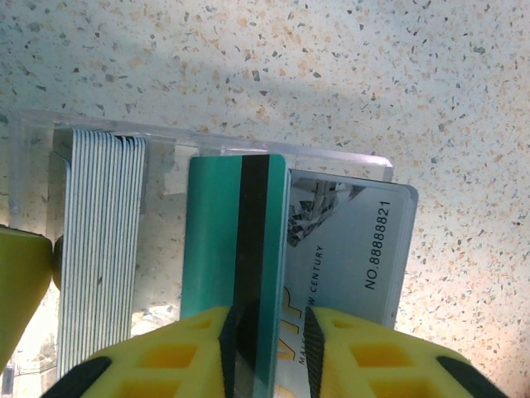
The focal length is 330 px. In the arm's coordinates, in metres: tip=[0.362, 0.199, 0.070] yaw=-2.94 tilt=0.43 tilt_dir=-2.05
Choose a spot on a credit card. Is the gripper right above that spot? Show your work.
Credit card: pixel (236, 215)
Where the gripper would land: (271, 322)
Gap right in the image ≈ -0.008 m
Gap up in the image ≈ 0.031 m
Image right, in the arm's axes = (cos(yaw), sin(yaw)) = (cos(-2.94), sin(-2.94)) = (-0.980, -0.200)
Image up, in the arm's axes = (-sin(yaw), cos(yaw)) = (0.200, -0.980)
Move = gap right × image right + gap up × image up = -0.008 × (-0.980, -0.200) + 0.031 × (0.200, -0.980) = (0.014, -0.029) m
Target = tip + move = (0.362, 0.199) + (0.014, -0.029) = (0.376, 0.170) m
Length of the move = √(0.014² + (-0.029)²) = 0.032 m
Lined up (within 0.02 m)? 0.032 ≥ 0.02, so no
